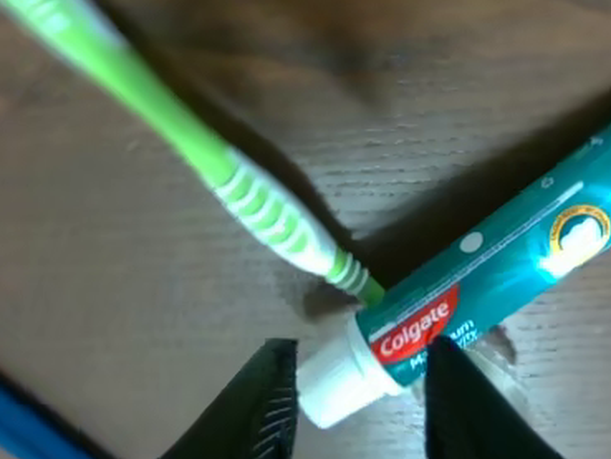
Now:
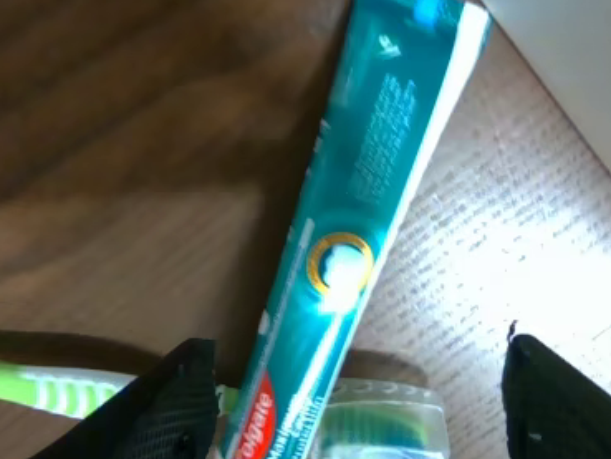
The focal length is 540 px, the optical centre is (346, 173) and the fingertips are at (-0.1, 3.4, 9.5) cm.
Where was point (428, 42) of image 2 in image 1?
out of view
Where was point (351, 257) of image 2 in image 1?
[593, 235]
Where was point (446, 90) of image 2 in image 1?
out of view
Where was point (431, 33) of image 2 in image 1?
out of view
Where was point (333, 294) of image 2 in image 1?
[559, 256]
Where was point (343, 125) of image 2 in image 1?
out of view
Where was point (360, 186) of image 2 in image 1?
out of view
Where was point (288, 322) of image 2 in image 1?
[505, 256]
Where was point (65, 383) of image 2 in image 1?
[260, 186]
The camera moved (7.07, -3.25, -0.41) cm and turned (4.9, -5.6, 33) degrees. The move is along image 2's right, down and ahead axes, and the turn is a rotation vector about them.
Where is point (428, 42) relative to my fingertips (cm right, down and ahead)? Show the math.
Match in image 1: out of view, so can't triangulate
Depth by eye ≈ 12.6 cm
Right of the camera = (x - centre x) * depth / focal length = (428 - 346) * 12.6 / 540 = 1.9 cm
Down from the camera = (y - centre y) * depth / focal length = (42 - 173) * 12.6 / 540 = -3.1 cm
Offset = (right, down, depth) - fingertips = (1.9, -3.1, 12.6) - (-0.1, 3.4, 9.5) = (2.0, -6.5, 3.1) cm
Between the fingers? no
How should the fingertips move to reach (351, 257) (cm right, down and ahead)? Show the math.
Match in image 1: (593, 235)
Lens distortion: small
With the camera's turn undone = (593, 235) rotated by (-4.9, 5.6, -33) degrees = (665, 115)
Parallax in x = 665 - 351 = 314 px
Pixels from centre = 665 - 346 = 319 px
Depth = (focal length * move right - pixels from centre * move ahead) / parallax = (540 * 7.07 - 319 * (-0.41)) / 314 = (3817.8 - (-130.79)) / 314 = 3948.59 / 314 = 12.6 cm
Right of the camera = (x - centre x) * depth / focal length = (351 - 346) * 12.6 / 540 = 0.1 cm
Down from the camera = (y - centre y) * depth / focal length = (257 - 173) * 12.6 / 540 = 2.0 cm
Offset = (right, down, depth) - fingertips = (0.1, 2.0, 12.6) - (-0.1, 3.4, 9.5) = (0.2, -1.4, 3.1) cm
Between the fingers? no
